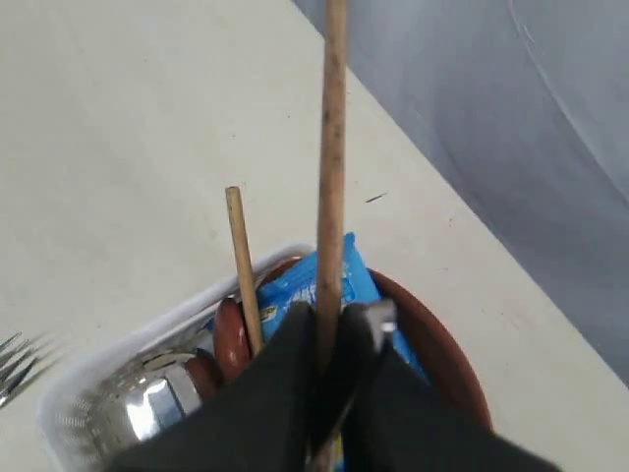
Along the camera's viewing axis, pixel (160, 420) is 21.9 cm out.
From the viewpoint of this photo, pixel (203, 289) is 31.2 cm away.
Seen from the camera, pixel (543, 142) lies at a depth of 66.9 cm.
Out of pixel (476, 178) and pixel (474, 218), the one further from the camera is pixel (476, 178).
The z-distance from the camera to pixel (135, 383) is 22.2 cm.
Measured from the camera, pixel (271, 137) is 37.4 cm away.
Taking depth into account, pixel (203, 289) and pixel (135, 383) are 9.6 cm apart.
